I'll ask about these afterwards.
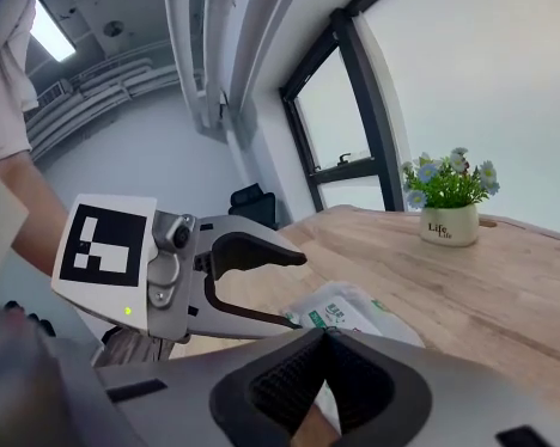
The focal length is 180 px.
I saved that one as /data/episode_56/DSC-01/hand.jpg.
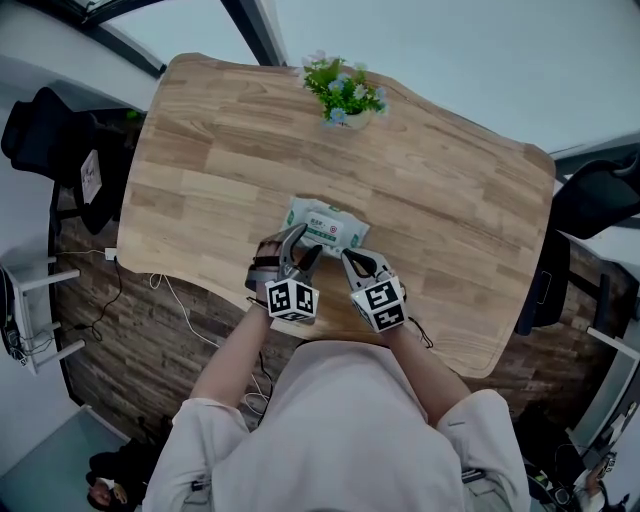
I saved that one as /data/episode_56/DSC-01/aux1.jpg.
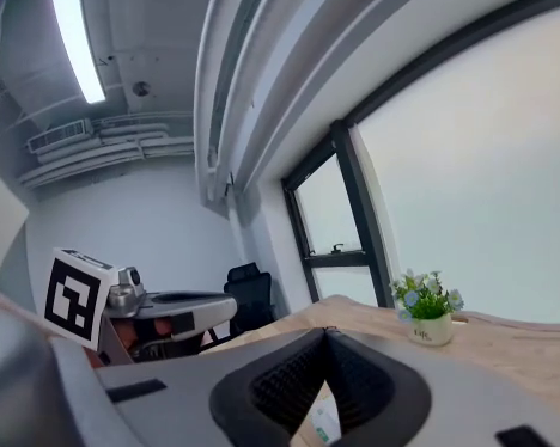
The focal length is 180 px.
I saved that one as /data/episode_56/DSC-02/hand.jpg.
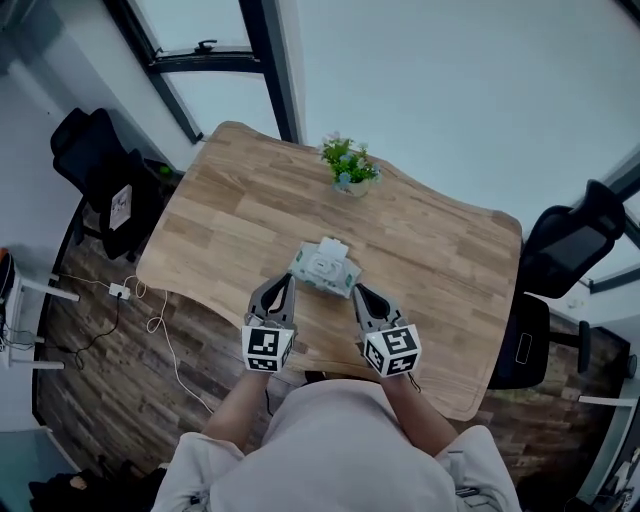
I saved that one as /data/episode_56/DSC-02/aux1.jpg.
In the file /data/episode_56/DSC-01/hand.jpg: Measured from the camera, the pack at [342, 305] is 0.201 m away.
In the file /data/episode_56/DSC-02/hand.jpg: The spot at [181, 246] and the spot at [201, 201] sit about 0.662 m from each other.
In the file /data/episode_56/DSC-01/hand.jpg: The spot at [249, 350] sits 0.073 m from the camera.
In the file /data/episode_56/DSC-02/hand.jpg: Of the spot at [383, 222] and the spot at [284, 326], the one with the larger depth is the spot at [383, 222].
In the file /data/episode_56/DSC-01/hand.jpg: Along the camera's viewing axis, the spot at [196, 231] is 0.169 m out.
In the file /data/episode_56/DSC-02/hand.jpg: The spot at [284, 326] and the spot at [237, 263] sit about 1.882 m from each other.
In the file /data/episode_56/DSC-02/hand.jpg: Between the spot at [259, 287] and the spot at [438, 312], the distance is 1.665 m.
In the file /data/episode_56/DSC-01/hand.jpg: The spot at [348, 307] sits 0.193 m from the camera.
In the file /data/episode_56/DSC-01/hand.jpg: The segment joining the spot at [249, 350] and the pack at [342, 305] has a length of 0.164 m.
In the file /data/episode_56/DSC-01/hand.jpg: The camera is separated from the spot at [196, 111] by 1.847 m.
